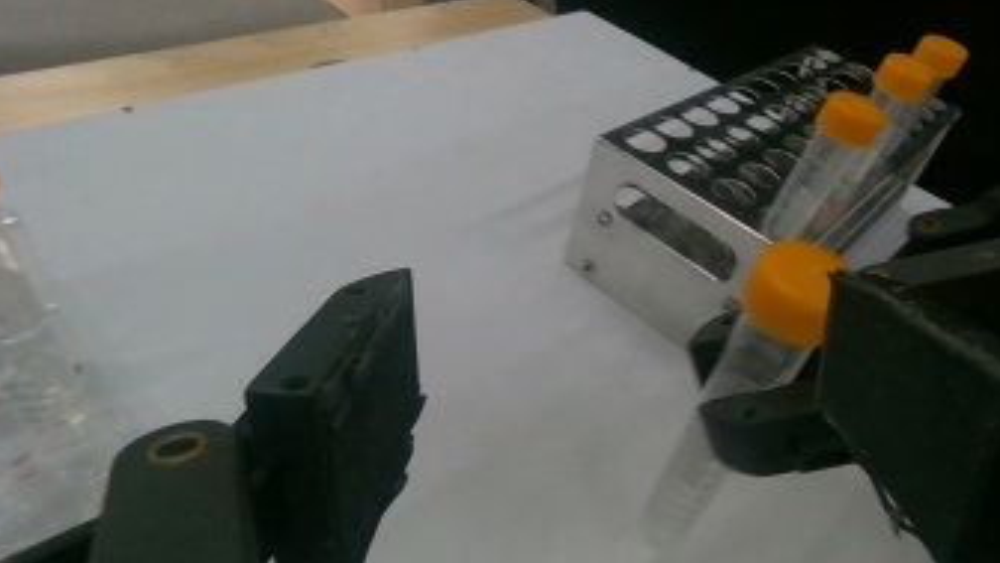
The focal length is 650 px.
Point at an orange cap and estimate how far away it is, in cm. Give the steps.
Position in the image: (787, 281)
Edge pixels: (776, 336), (804, 241)
Span in pixels = sqrt((804 - 776)^2 + (336 - 241)^2) = 99 px
Physical span: about 2.1 cm
Distance from the camera = focal length * physical span / span in pixels = 650 * 2.1 / 99 = 13.8 cm
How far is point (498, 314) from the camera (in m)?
0.30
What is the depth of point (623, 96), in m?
0.49
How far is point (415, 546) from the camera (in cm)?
21.5
